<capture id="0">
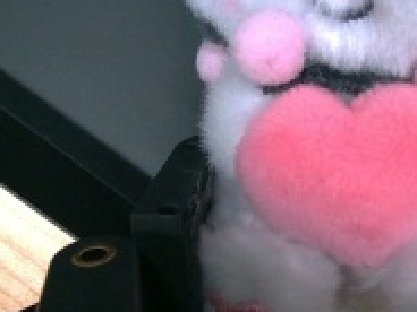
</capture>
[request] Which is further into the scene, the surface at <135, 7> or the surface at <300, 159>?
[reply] The surface at <135, 7>.
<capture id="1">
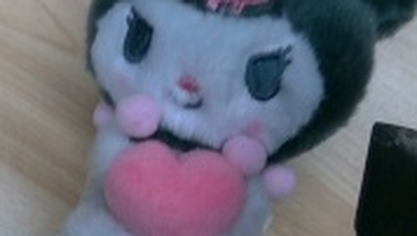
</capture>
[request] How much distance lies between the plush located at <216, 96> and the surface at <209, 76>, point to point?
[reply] 0.5 cm.
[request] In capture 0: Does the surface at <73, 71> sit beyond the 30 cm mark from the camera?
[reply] No.
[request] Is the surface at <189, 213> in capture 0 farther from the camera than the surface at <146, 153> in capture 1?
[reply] No.
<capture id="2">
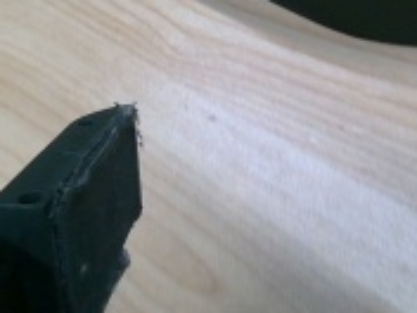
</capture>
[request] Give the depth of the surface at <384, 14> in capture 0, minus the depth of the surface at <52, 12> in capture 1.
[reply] -10.0 cm.
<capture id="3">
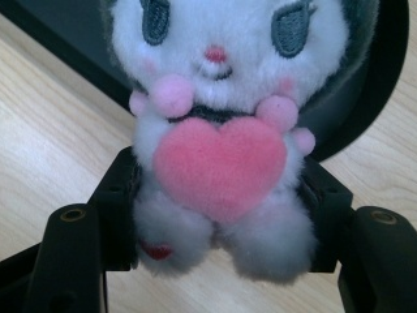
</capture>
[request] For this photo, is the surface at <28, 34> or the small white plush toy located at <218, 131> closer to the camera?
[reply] The small white plush toy located at <218, 131>.
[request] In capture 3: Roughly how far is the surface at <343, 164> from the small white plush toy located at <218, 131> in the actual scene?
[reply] 15.4 cm.
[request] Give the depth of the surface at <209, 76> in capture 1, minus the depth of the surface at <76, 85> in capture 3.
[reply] -5.4 cm.
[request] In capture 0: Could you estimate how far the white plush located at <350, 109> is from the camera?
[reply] 5.7 cm.
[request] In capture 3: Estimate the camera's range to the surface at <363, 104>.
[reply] 17.4 cm.
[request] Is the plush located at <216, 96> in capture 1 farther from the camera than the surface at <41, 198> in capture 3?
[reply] No.
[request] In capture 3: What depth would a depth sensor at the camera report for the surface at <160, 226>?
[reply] 6.6 cm.
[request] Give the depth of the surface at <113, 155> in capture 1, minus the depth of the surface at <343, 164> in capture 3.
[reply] -7.1 cm.
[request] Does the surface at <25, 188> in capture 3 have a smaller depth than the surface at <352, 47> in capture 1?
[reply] No.
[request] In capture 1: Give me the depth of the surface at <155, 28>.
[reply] 11.8 cm.
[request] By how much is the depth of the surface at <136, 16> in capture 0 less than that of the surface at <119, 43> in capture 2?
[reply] 5.5 cm.
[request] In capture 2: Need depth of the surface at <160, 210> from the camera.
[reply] 14.9 cm.
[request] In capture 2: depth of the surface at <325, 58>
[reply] 17.0 cm.
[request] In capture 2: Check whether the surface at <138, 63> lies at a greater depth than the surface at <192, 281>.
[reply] Yes.
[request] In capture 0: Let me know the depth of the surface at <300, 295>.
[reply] 6.0 cm.
